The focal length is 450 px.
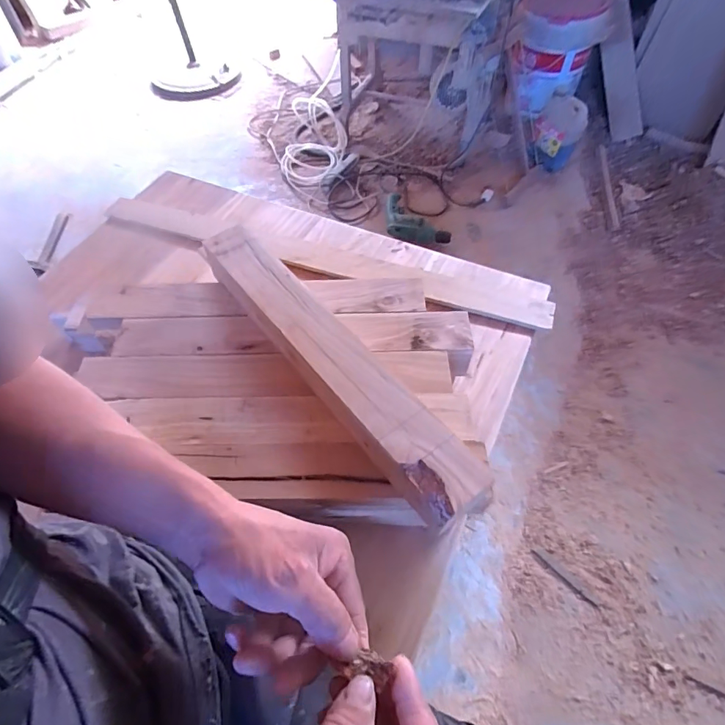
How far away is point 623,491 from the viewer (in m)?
1.134

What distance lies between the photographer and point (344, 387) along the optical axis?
0.434 meters

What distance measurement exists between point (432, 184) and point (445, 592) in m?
1.496

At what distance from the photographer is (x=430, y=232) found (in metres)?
1.575

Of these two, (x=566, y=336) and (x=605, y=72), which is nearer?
(x=566, y=336)

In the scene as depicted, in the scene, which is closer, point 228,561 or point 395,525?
point 228,561

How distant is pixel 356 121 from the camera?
2.184m

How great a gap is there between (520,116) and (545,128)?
275mm

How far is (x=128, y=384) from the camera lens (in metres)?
0.499

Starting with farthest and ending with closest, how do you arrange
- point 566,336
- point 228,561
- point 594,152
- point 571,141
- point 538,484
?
point 594,152, point 571,141, point 566,336, point 538,484, point 228,561

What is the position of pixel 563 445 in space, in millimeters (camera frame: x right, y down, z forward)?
(533, 222, 1207)

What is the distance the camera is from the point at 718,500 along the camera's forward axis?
1123 mm

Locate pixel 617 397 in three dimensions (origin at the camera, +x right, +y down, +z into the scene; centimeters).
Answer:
(72.3, 10.1, 129.9)

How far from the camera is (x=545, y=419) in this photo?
122.6cm

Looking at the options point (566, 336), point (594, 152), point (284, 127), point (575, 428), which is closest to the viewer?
point (575, 428)

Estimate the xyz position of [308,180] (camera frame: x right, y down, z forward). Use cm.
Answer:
(-22.2, -73.7, 185.2)

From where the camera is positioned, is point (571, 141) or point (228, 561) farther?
point (571, 141)

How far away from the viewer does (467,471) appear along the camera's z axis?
1.244 feet

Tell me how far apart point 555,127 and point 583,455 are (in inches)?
49.21

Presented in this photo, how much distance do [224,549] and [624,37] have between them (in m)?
2.258

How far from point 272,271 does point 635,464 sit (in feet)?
3.617

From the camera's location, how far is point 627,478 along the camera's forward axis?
3.782ft

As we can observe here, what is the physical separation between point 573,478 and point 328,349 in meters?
0.953
